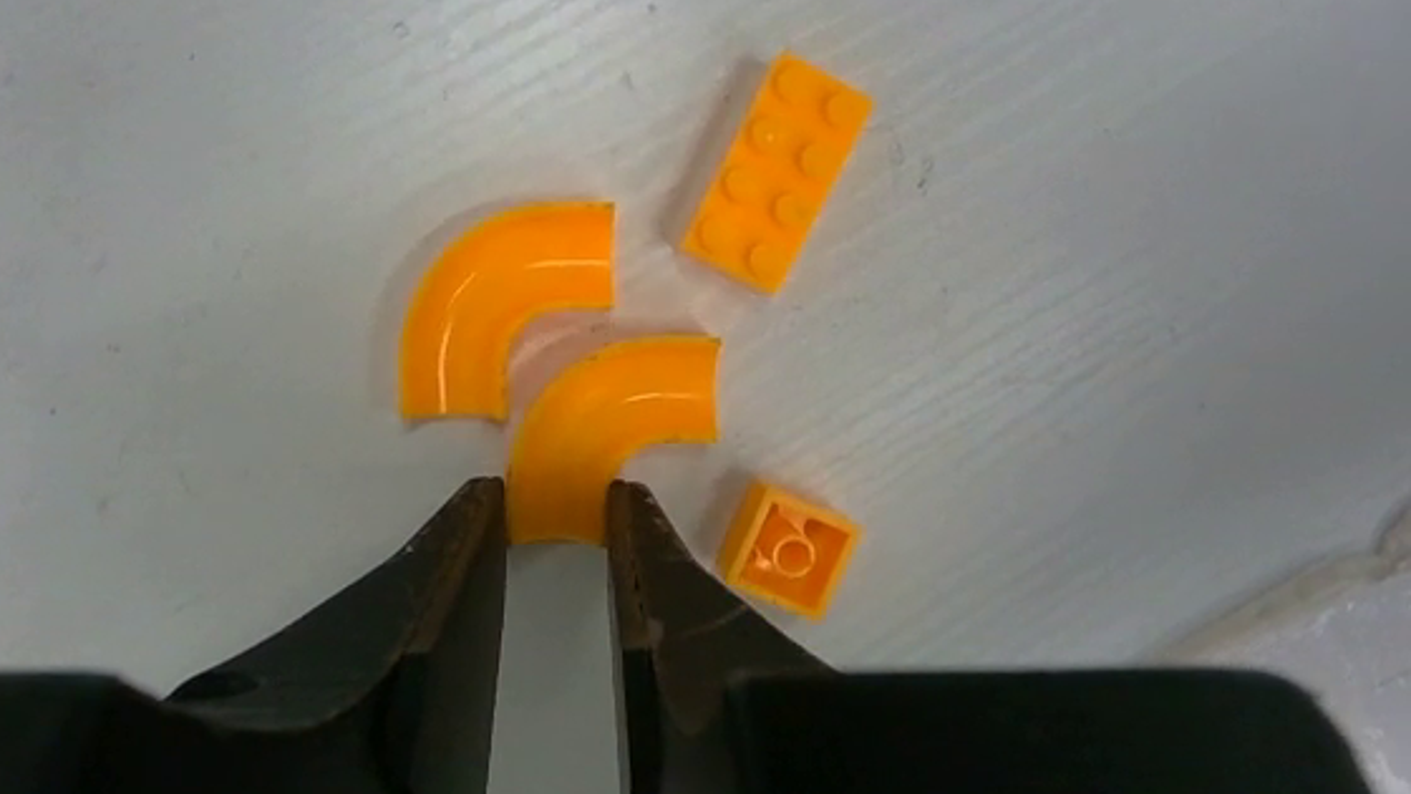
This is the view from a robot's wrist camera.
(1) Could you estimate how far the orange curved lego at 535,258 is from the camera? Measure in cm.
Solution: 14.7 centimetres, roughly.
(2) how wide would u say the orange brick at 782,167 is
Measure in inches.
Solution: Around 0.6 inches, I'd say.
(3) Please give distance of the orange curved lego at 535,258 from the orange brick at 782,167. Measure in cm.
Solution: I'd say 3.9 centimetres.
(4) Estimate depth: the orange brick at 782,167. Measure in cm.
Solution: 14.7 centimetres or so.
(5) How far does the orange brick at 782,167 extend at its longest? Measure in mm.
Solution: I'd put the orange brick at 782,167 at 33 millimetres.
